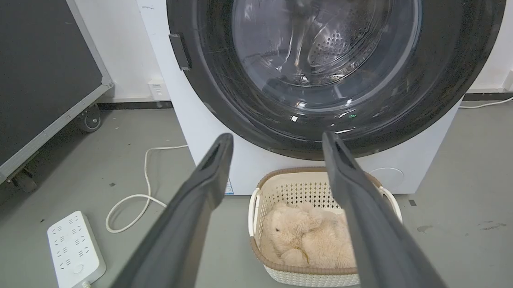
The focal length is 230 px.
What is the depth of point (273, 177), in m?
0.56
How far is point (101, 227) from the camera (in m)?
0.64
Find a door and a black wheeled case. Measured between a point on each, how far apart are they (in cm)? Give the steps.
Door: pixel (456, 71), depth ≈ 34.1 cm
Black wheeled case: pixel (41, 71), depth ≈ 74.8 cm
Difference across the image ≈ 112.6 cm
Depth difference = 74.8 - 34.1 = 40.7 cm
Distance = √(difference across the image² + depth difference²) = √(112.6² + 40.7²) = 119.7 cm
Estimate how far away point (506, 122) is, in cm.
90.8
